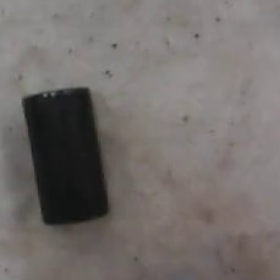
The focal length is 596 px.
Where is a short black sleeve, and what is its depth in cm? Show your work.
Location: (64, 155)
Endpoints: (55, 91), (77, 221)
Size in the image = sqrt((77 - 55)**2 + (221 - 91)**2) = 132 px
Physical size ~ 3.3 cm
Depth = focal length * physical size / size in the image = 596 * 3.3 / 132 = 14.9 cm
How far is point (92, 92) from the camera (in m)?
0.16
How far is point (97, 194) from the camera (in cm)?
15.2
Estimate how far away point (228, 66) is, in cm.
16.4
